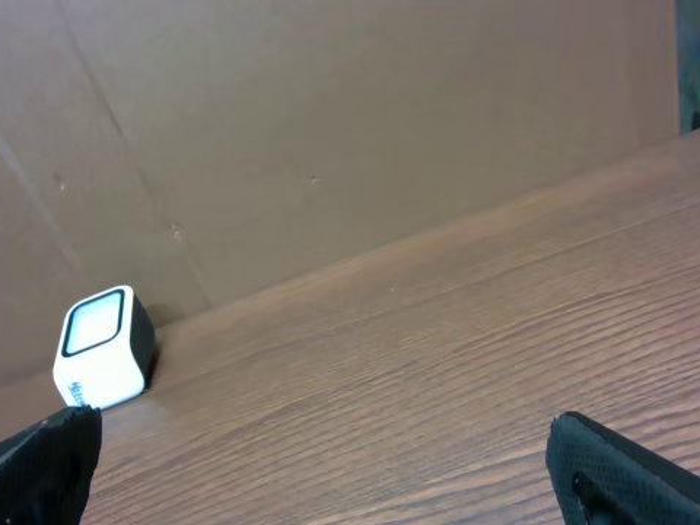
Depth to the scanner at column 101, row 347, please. 49 cm
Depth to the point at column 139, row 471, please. 40 cm
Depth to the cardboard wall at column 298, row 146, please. 59 cm
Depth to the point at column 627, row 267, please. 44 cm
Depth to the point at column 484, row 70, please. 59 cm
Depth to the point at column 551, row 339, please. 38 cm
